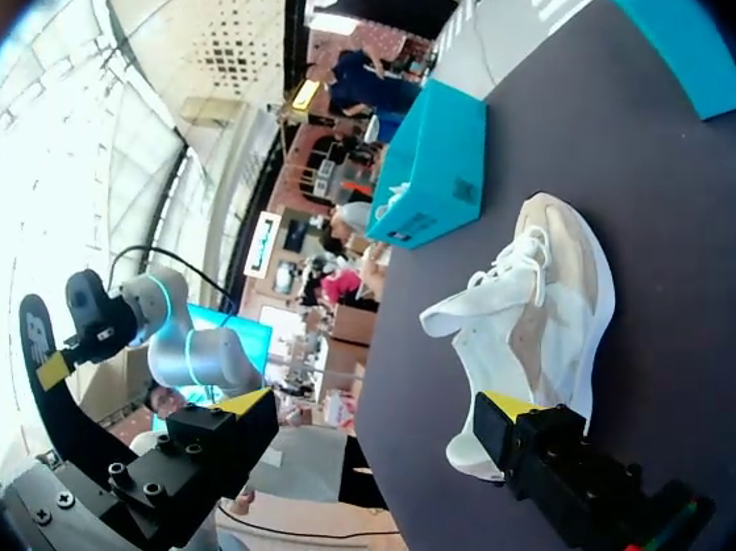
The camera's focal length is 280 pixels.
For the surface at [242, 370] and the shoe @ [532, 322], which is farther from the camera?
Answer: the surface at [242, 370]
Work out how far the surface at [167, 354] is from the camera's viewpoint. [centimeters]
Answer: about 36.5 cm
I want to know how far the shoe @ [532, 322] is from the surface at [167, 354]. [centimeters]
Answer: about 50.5 cm
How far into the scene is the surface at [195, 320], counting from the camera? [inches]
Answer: about 55.4 in
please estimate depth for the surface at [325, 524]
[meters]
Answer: about 2.151 m
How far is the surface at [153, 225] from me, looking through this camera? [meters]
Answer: about 4.440 m
